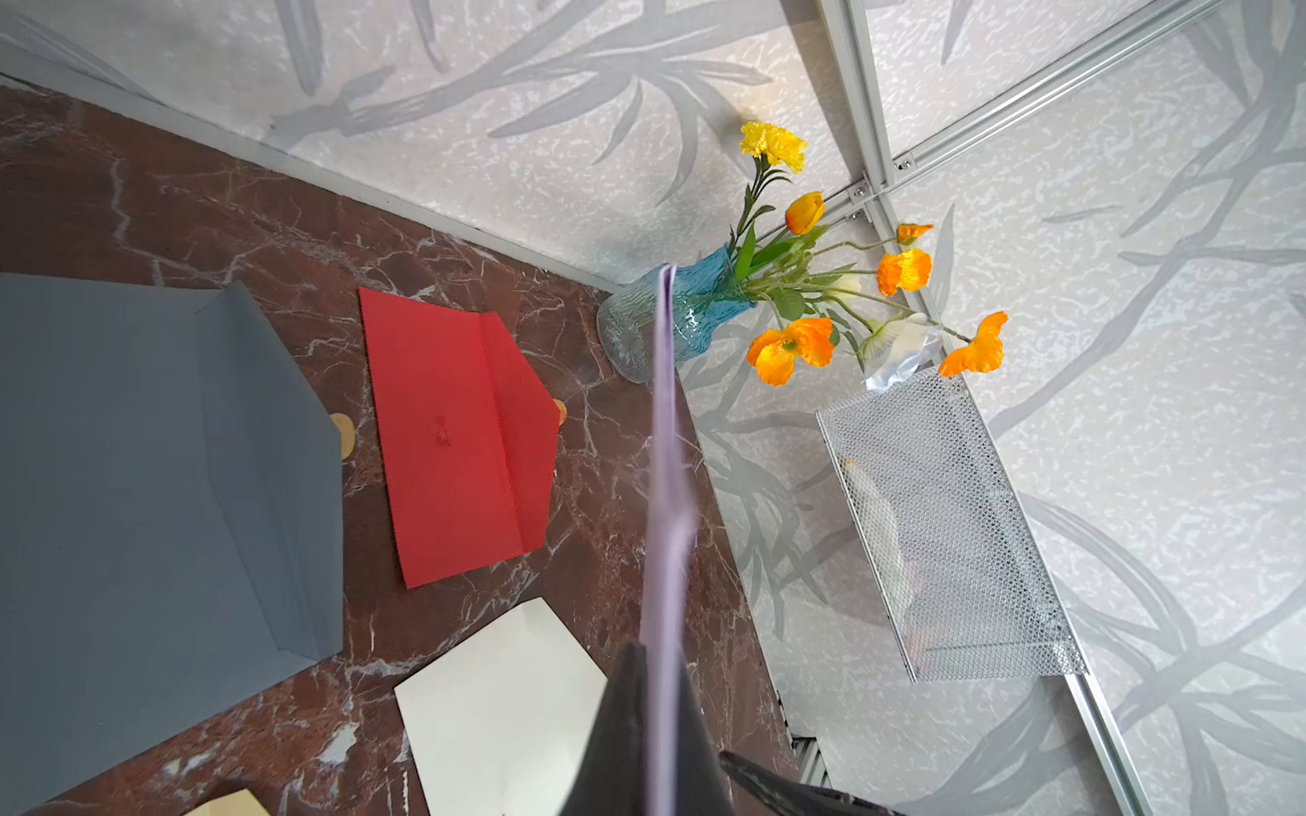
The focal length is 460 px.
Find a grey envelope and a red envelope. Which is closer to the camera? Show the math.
Grey envelope: at (140, 494), depth ≈ 23.0 cm
Red envelope: at (458, 438), depth ≈ 39.0 cm
Depths: 23.0 < 39.0
Closer: grey envelope
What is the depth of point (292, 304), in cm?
32.0
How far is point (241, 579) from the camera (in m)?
0.250
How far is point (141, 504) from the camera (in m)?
0.229
